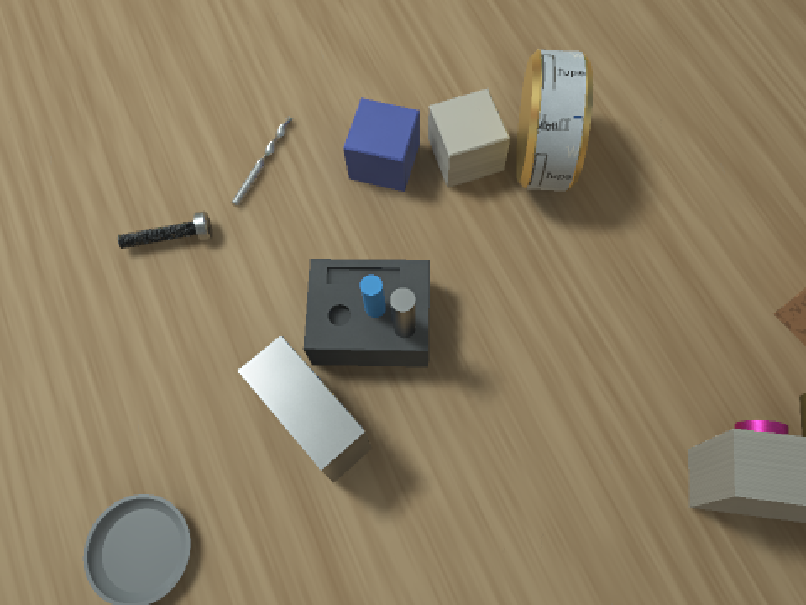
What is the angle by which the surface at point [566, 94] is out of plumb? 76°
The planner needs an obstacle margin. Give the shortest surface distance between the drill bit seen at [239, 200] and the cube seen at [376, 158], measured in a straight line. 2 inches
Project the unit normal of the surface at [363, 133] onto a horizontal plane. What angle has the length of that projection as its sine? 0°
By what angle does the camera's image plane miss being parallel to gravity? 69°
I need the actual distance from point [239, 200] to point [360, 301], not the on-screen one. 5 inches
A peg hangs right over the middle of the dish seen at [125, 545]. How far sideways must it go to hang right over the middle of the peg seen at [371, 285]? 7 inches
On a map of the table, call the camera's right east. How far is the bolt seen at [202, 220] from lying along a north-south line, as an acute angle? 83°
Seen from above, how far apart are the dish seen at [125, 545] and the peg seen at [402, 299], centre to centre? 8 inches
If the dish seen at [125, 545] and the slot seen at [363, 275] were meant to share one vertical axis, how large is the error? 8 inches
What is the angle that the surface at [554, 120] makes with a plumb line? 56°
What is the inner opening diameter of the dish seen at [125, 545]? 2 inches
